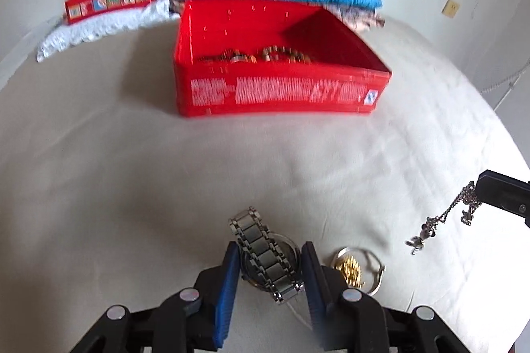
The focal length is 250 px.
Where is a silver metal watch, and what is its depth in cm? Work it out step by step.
Location: (270, 256)
Edges: (245, 278), (282, 235)
Span in pixels = √((282 - 245)² + (278 - 235)²) = 57 px
Physical span ≈ 2.9 cm
Distance = focal length × physical span / span in pixels = 250 × 2.9 / 57 = 12.7 cm
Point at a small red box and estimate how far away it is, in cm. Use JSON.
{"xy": [344, 77], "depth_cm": 24.1}
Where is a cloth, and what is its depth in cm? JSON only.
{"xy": [89, 198], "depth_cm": 18.0}
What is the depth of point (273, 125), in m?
0.258
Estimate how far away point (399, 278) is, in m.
0.193
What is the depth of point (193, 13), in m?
0.315
